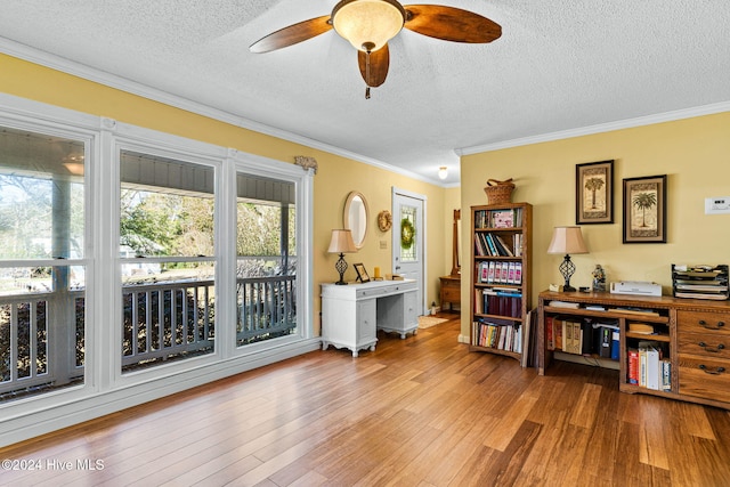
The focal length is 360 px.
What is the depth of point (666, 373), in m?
2.869
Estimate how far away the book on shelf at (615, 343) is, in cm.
324.8
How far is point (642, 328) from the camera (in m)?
3.018
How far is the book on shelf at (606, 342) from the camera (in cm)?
328.7
